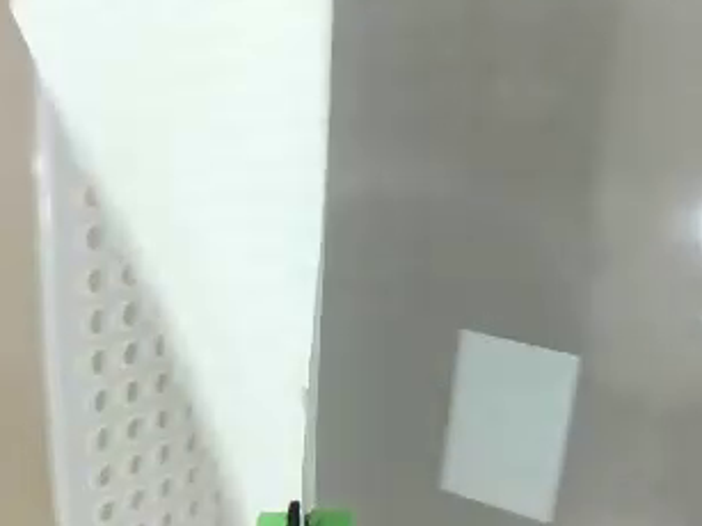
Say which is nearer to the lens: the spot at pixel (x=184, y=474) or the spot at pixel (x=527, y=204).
Going with the spot at pixel (x=527, y=204).

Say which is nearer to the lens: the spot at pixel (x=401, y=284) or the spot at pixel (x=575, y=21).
Going with the spot at pixel (x=575, y=21).

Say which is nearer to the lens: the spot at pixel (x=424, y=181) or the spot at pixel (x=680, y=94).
Going with the spot at pixel (x=680, y=94).

